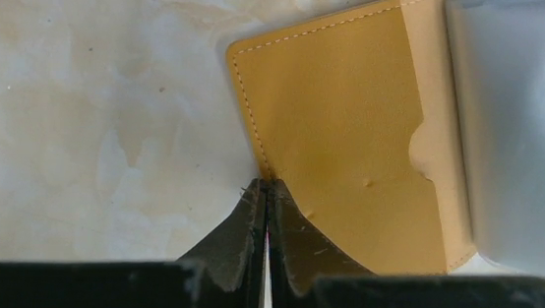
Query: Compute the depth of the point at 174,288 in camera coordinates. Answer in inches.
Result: It's about 1.3 inches away.
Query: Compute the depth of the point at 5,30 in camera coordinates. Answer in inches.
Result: It's about 4.9 inches away.
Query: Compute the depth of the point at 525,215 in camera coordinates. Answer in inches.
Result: It's about 5.5 inches away.
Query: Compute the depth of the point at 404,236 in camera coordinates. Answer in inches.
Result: It's about 6.5 inches away.
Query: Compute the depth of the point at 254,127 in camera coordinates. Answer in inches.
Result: It's about 5.7 inches away.
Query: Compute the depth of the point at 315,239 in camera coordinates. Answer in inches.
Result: It's about 3.7 inches away.
